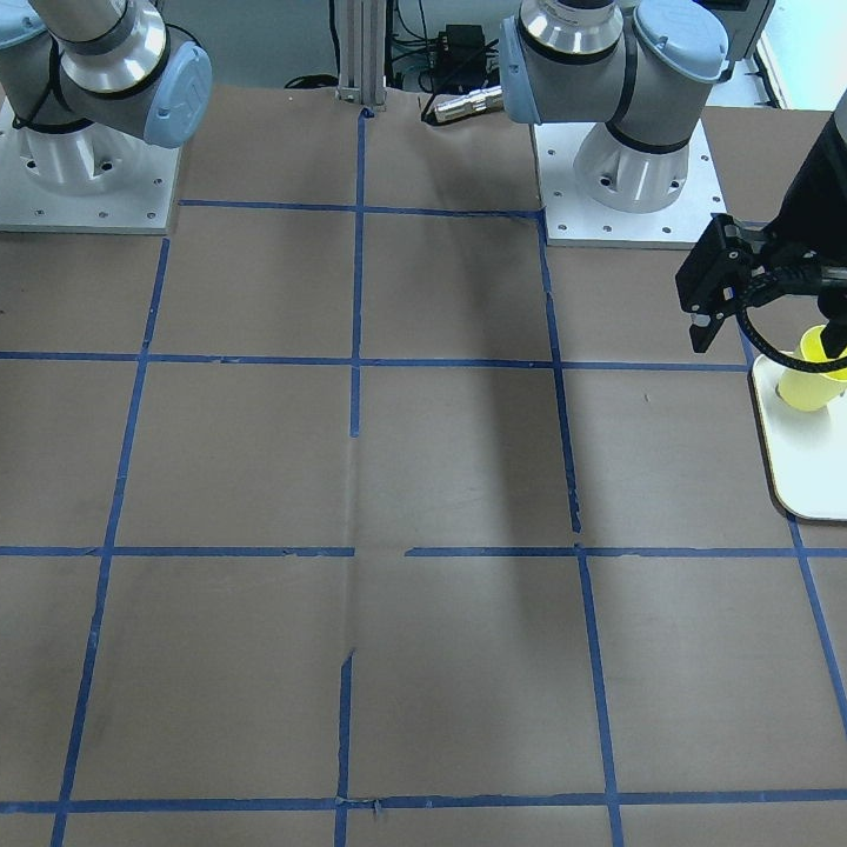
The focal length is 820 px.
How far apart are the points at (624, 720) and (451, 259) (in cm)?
58.7
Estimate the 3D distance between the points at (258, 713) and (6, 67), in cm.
75.5
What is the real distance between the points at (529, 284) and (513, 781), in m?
0.59
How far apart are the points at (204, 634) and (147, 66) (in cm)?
58.4
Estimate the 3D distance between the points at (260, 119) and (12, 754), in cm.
86.1
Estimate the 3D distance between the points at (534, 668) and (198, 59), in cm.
73.7
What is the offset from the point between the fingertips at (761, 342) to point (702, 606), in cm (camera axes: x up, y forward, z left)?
-24.1, 28.4, -5.8
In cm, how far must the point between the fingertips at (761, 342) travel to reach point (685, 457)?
38.6
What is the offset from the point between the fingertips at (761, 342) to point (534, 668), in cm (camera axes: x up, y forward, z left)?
-29.3, 24.3, 12.0
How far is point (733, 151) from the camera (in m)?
1.18
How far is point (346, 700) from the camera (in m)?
0.78
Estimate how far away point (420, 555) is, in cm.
85.5
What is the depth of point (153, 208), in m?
1.06
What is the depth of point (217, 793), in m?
0.73
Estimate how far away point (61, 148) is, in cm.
101.4
